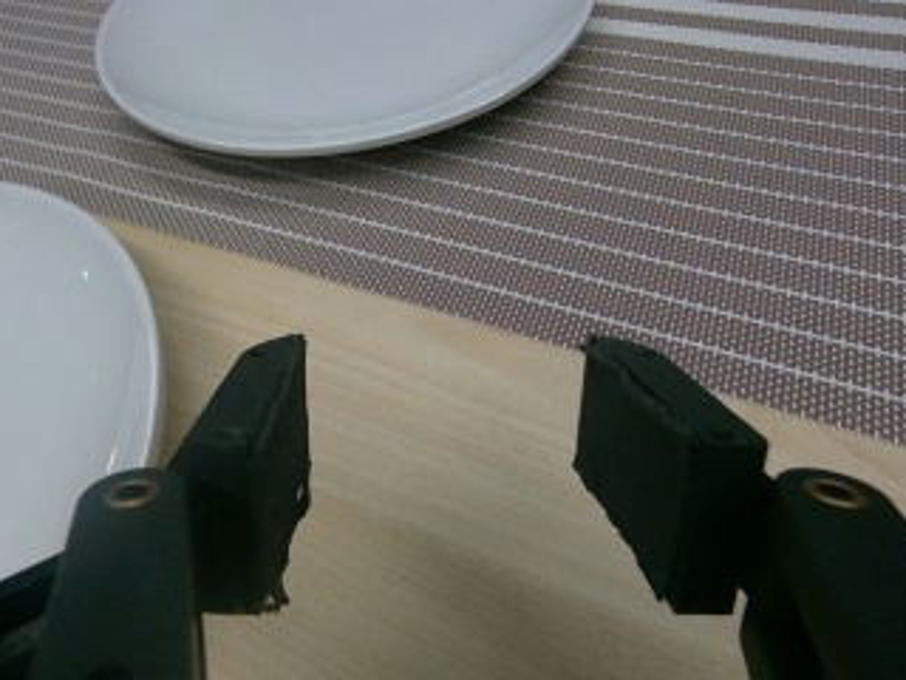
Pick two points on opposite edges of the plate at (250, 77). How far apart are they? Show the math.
Actual size ≈ 16.1 cm
Opposite edges: (100, 77), (539, 77)
Size in pixels = 539 − 100 = 439 px
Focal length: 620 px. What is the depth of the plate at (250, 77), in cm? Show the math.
Depth = focal length × actual size ÷ size in pixels = 620 × 16.1 ÷ 439 = 22.7 cm
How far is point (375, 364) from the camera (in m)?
0.167
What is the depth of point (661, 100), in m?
0.217
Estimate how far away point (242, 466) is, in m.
0.067
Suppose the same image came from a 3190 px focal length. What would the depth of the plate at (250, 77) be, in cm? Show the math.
Depth = focal length × actual size ÷ size in pixels = 3190 × 16.1 ÷ 439 = 117.0 cm
